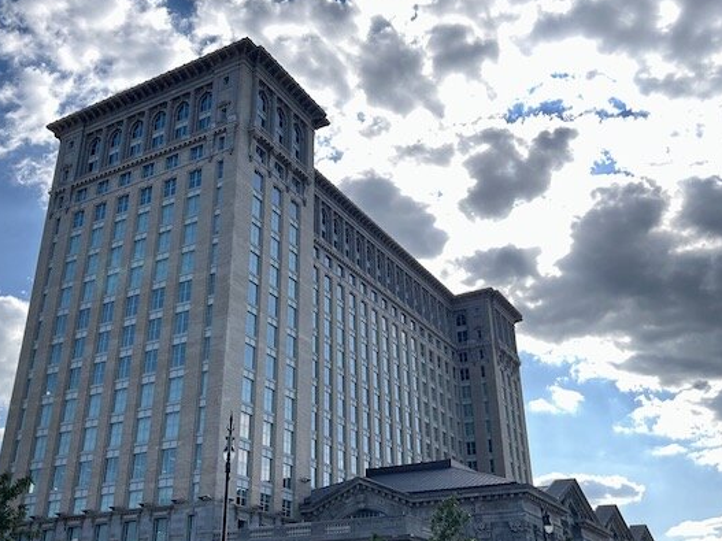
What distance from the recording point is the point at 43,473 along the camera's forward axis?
226ft

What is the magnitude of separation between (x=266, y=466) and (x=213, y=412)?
727cm

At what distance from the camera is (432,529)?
4600 cm

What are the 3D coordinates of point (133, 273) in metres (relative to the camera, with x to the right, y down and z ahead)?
(-22.25, 0.27, 73.99)

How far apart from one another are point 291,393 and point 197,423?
11.5 m

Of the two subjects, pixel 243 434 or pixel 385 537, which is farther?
pixel 243 434

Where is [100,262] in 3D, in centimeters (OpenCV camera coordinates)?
(-2657, -84, 7701)

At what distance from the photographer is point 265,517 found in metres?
63.0

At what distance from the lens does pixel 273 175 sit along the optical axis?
254 ft

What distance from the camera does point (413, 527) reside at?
2041 inches

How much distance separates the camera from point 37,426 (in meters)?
71.7

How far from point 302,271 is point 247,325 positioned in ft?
39.9

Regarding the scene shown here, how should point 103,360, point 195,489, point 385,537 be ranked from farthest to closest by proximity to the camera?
point 103,360
point 195,489
point 385,537

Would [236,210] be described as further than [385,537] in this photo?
Yes

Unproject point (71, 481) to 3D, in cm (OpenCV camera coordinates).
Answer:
(-2559, 1868, 6674)

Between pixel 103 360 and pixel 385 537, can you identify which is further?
pixel 103 360

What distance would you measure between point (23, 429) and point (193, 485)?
22400 mm

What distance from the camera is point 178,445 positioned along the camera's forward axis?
205 feet

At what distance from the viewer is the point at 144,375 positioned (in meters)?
67.6

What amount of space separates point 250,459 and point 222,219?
21.8m

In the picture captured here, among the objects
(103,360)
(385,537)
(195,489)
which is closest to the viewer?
(385,537)

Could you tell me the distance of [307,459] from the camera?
71.1 metres

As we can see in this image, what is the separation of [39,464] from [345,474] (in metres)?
30.2
